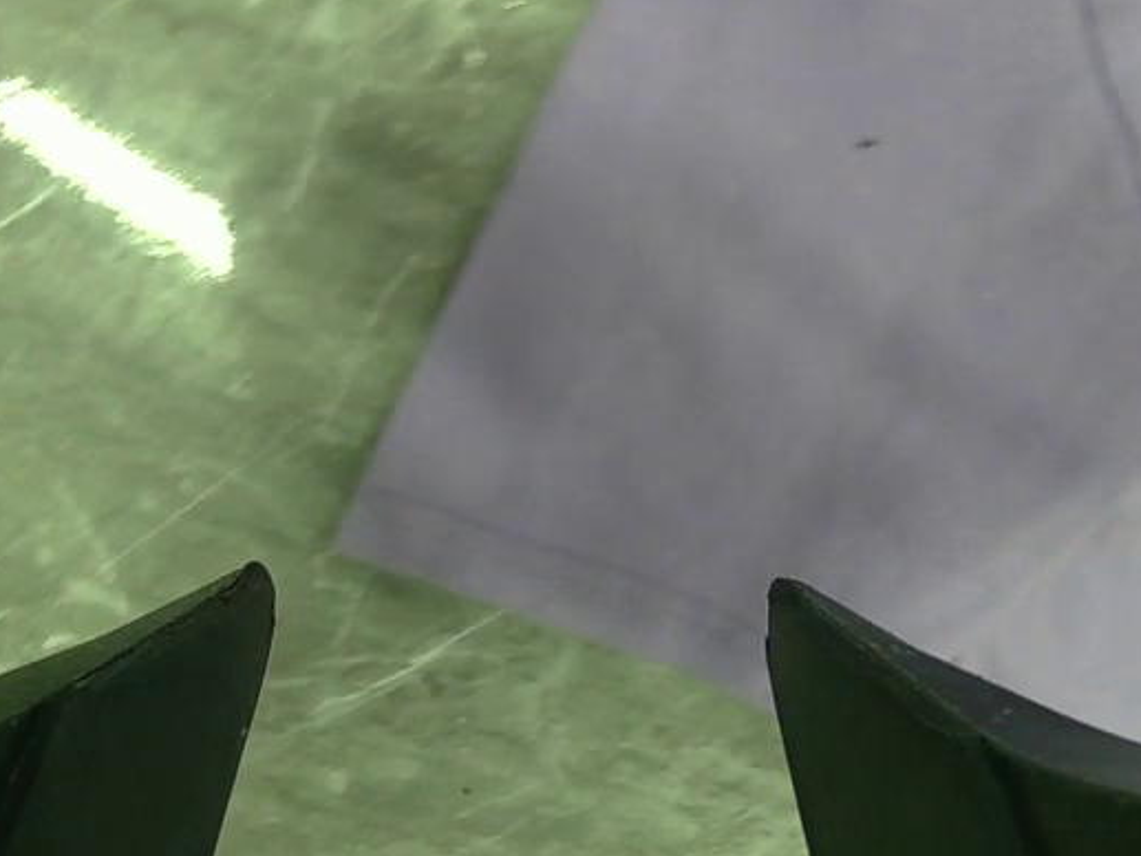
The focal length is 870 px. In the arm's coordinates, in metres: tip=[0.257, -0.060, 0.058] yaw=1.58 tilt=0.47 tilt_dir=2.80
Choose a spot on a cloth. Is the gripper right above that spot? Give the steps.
Cloth: at (855, 296)
Spot straight below the gripper: (487, 472)
Gap right in the image ≈ 0.080 m
Gap up in the image ≈ 0.038 m
Image right, in the arm's axes = (cos(yaw), sin(yaw)) = (cos(1.58), sin(1.58)) = (-0.009, 1.000)
Image up, in the arm's axes = (-sin(yaw), cos(yaw)) = (-1.000, -0.009)
Move = gap right * image right + gap up * image up = 0.080 * (-0.009, 1.000) + 0.038 * (-1.000, -0.009) = (-0.039, 0.080) m
Goal = tip + move = (0.257, -0.060) + (-0.039, 0.080) = (0.218, 0.020) m
Length of the move = sqrt((-0.039)^2 + 0.080^2) = 0.089 m
Lined up (within 0.02 m)? 0.089 >= 0.02, so no
